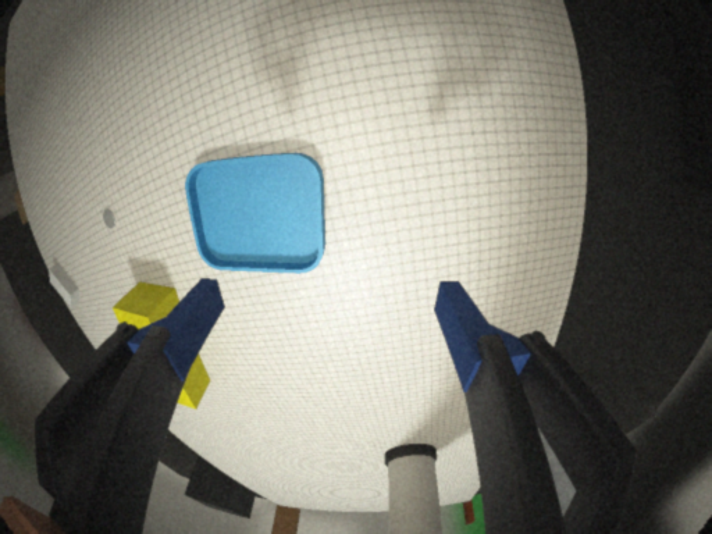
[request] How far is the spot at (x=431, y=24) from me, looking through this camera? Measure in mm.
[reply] roughly 121 mm
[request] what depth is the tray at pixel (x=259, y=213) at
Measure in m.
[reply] roughly 0.189 m
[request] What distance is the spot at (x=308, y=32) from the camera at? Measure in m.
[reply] roughly 0.128 m
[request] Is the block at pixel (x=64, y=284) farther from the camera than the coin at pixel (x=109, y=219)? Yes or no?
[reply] yes
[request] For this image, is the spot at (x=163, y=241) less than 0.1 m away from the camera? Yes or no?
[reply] no
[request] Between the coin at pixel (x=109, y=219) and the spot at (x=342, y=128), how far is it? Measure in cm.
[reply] roughly 25.4 cm
